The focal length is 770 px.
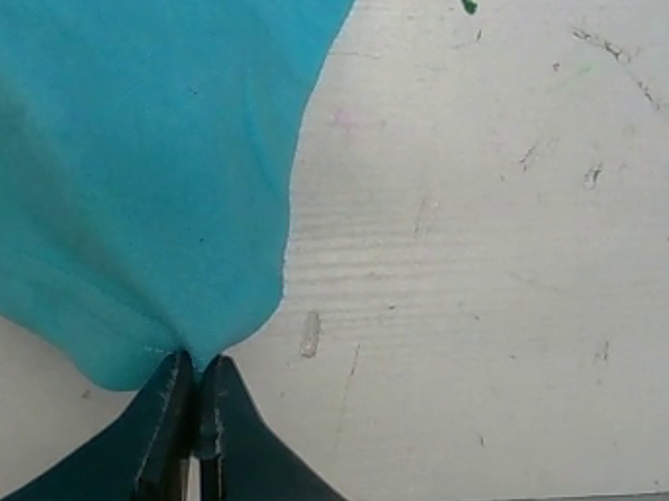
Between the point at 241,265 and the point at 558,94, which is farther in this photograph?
the point at 558,94

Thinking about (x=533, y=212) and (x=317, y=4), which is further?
(x=533, y=212)

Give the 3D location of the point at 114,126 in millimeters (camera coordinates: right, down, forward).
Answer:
(-56, -32, 193)

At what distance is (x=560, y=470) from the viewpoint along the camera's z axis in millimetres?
256

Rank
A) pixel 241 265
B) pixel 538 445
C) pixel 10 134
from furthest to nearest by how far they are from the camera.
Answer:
pixel 538 445 → pixel 241 265 → pixel 10 134

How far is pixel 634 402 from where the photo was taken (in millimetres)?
257

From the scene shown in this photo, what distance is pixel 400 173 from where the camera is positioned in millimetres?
224

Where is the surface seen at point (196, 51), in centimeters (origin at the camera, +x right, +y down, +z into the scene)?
(-3.6, -5.1, 19.8)

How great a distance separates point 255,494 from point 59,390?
151mm

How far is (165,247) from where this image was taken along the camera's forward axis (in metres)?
0.20

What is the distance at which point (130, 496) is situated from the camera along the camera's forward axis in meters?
0.08

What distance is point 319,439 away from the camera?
0.24 m

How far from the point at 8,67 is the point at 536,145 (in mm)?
147

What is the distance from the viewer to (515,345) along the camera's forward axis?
0.798 feet

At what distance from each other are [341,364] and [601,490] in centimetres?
10.1

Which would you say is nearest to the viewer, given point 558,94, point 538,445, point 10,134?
point 10,134

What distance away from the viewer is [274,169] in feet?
0.69

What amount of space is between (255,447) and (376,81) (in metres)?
0.14

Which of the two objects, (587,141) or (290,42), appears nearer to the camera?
(290,42)

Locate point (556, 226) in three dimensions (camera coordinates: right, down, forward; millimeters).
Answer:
(65, -7, 238)

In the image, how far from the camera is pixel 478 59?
222 millimetres

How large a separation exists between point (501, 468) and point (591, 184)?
3.65 inches

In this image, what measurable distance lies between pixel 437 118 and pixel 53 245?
112 mm
